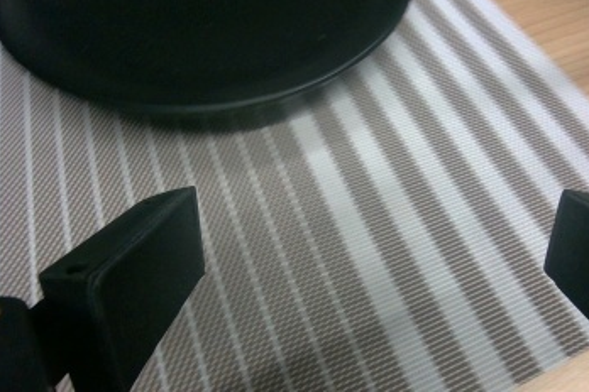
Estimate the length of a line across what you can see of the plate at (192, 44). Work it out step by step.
True size ≈ 15.1 cm
Opposite edges: (12, 56), (364, 56)
Size in the image = 364 − 12 = 352 px
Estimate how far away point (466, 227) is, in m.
0.154
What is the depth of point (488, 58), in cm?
20.4
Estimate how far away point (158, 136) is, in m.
0.171
